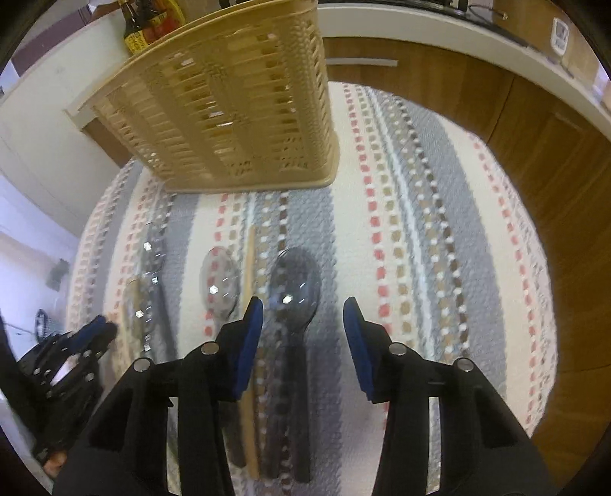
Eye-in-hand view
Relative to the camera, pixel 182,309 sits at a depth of 169 millimeters.
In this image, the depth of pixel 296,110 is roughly 122 millimeters.
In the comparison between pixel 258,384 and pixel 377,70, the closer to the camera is pixel 258,384.
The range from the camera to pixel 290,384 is 135 millimeters.
